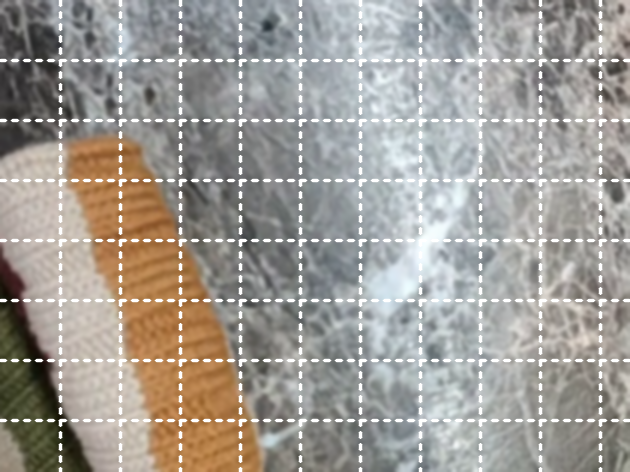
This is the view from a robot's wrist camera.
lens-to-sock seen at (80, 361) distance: 8 centimetres
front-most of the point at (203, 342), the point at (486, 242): The point at (203, 342)
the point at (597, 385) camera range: 12 centimetres
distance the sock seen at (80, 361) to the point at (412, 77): 7 centimetres
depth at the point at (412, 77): 11 centimetres
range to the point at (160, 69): 10 centimetres
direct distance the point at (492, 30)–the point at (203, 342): 7 centimetres
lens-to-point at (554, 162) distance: 12 centimetres
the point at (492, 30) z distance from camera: 11 centimetres
